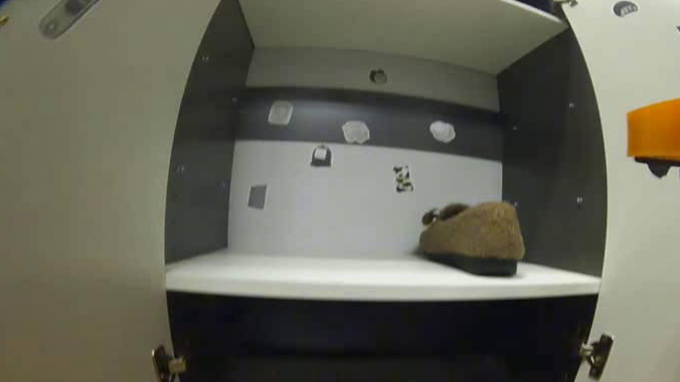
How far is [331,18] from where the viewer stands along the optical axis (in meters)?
0.47

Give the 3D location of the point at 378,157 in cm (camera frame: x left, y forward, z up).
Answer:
(-6.3, 53.2, 6.5)

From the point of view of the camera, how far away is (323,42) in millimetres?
543

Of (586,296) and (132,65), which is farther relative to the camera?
(586,296)

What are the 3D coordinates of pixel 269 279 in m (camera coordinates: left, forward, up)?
(0.059, 0.248, -0.080)

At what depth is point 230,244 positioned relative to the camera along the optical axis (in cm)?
50.6

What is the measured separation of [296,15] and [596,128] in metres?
0.47

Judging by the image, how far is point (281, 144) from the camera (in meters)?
0.52

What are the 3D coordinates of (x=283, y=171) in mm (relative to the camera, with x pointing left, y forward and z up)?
(92, 520, 38)

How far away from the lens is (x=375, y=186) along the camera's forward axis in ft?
1.73

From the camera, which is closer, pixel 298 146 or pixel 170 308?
pixel 170 308

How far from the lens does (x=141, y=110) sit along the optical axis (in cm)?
19.4

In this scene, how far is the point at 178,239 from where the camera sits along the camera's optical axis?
1.033 ft

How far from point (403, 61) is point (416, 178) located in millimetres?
257

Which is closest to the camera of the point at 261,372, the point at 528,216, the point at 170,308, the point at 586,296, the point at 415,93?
the point at 170,308

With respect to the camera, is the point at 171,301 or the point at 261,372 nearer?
the point at 171,301

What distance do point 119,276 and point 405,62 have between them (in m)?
0.58

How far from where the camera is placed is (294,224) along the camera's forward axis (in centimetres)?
51.5

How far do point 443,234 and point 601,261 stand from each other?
0.21 meters

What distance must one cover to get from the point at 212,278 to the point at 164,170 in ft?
0.36

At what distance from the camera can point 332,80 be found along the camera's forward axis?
54.1 centimetres

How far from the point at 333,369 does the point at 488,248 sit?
306 mm

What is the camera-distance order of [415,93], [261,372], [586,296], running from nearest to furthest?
[586,296] → [261,372] → [415,93]
